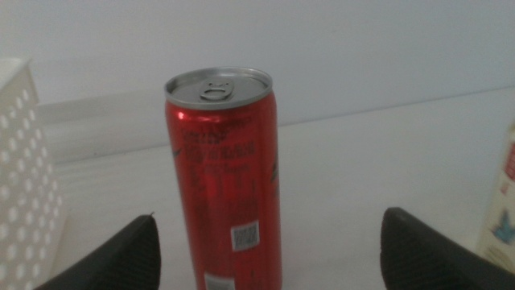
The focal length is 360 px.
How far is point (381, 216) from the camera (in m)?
0.30
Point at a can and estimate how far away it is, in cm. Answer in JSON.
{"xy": [225, 177], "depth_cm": 15.8}
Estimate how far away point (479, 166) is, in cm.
35.8
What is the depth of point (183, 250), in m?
0.29
